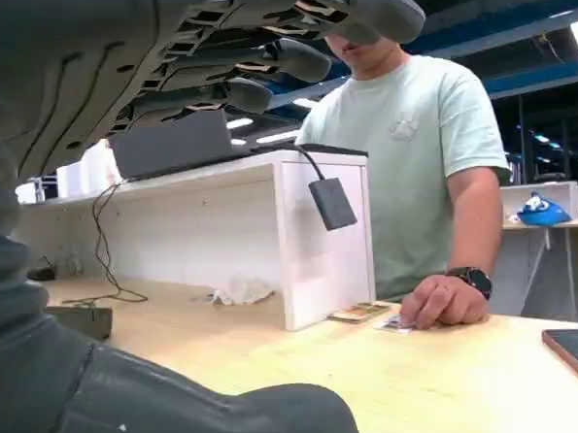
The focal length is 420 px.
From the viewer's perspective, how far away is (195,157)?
0.677 m

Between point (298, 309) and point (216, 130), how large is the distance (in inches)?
11.11

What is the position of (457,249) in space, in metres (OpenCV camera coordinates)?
(0.282, 0.055, 0.687)

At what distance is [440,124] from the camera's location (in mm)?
827

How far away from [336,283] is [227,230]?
37.9 centimetres

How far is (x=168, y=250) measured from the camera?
1125 millimetres

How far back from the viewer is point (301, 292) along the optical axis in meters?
0.579

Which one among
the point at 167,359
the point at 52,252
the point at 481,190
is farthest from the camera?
the point at 52,252

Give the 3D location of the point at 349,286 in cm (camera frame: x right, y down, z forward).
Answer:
(9.5, 11.1, 65.7)

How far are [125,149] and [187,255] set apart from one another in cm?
35.4

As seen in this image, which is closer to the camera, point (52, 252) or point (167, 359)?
point (167, 359)

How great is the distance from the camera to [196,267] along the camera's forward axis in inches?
41.21

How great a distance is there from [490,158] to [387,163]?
0.668ft

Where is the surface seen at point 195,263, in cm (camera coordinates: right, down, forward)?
(-22.6, 11.6, 104.9)

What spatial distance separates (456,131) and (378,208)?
21.7cm

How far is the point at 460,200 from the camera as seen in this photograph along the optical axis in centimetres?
74.6

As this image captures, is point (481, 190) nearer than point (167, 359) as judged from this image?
No

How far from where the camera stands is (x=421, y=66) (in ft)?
2.911

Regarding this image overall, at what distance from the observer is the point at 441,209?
0.851 m

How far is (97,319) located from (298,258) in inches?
11.80

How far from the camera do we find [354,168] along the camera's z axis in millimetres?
682

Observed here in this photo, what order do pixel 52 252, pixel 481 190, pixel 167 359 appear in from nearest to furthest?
pixel 167 359 → pixel 481 190 → pixel 52 252
